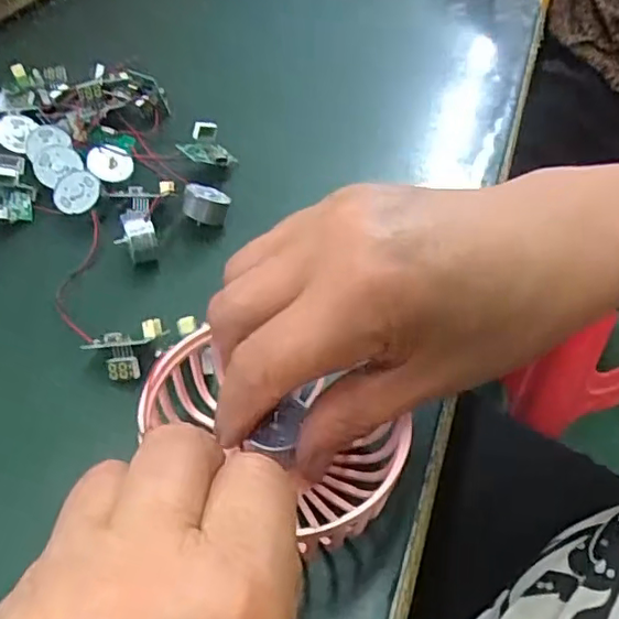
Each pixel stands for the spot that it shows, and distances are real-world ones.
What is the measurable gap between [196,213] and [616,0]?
62.1 centimetres

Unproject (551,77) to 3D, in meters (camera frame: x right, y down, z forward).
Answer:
(0.276, -0.265, 0.733)

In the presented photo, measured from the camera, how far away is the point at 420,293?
0.588 feet

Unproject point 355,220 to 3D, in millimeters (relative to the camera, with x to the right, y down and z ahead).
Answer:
(14, -26, 191)

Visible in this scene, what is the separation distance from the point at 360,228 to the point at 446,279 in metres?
0.029

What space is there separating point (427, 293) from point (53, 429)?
0.163 m

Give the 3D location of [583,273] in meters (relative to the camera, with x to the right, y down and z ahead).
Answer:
(0.088, -0.011, 0.206)

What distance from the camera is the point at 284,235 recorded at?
0.215 m

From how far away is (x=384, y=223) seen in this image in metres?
0.195

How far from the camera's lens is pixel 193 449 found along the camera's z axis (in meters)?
0.159

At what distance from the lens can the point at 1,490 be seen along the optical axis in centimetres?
24.0

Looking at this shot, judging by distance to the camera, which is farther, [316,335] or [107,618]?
[316,335]

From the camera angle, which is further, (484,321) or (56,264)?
(56,264)

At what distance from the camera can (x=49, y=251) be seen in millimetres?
308

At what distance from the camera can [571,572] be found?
0.291m

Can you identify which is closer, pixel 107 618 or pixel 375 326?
pixel 107 618

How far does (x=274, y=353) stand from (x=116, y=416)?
0.100 meters

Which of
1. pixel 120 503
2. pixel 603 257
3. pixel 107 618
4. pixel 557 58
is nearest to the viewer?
pixel 107 618

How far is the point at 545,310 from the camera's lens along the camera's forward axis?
20.1cm

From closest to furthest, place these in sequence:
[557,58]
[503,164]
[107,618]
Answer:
[107,618]
[503,164]
[557,58]

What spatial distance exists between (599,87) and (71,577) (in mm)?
754

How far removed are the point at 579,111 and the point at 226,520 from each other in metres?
0.717

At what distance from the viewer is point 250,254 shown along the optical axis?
0.718ft
